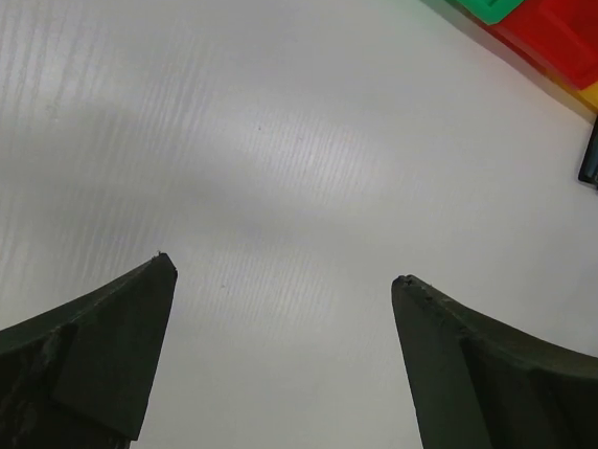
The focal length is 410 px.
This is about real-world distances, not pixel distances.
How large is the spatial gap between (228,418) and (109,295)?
0.747ft

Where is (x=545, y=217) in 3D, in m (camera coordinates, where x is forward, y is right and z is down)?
(0.420, 0.254, -0.008)

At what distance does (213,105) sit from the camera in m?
0.247

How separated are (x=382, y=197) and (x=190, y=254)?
15.1 cm

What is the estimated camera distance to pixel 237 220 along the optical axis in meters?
0.271

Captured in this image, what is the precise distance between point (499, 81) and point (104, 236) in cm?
33.0

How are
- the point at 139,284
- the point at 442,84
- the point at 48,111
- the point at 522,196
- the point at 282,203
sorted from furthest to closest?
the point at 522,196, the point at 442,84, the point at 282,203, the point at 48,111, the point at 139,284

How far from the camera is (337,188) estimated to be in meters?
0.299

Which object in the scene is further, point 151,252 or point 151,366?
point 151,252

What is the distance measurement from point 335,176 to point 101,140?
153mm

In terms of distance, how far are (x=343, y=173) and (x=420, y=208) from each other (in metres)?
0.084

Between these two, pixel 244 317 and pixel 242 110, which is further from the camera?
pixel 244 317

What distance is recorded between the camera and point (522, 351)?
0.077m

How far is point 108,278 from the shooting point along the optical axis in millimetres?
242

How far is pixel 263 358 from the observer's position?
0.304 metres

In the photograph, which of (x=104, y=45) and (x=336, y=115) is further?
(x=336, y=115)

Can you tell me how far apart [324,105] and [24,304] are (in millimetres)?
219

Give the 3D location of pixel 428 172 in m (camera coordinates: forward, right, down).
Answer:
(0.335, 0.105, -0.043)

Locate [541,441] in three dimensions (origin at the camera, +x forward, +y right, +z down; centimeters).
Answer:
(6.1, 3.7, 3.3)

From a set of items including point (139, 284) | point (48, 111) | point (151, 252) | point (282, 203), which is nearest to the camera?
point (139, 284)

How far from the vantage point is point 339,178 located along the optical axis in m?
0.298

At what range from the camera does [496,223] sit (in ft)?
1.272

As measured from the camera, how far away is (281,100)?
266 mm
